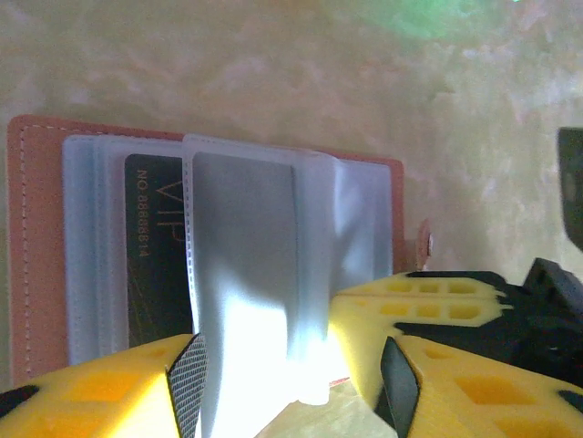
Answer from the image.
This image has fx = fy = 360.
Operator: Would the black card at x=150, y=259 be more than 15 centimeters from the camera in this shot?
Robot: No.
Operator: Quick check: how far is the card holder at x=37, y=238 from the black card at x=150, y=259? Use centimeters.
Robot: 3.2 centimeters.
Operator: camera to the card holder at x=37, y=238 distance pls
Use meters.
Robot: 0.101 meters.
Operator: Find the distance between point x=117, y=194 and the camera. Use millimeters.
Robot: 103 millimeters.
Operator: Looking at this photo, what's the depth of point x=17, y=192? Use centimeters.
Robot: 9.8 centimeters.
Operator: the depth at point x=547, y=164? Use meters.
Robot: 0.299 meters.
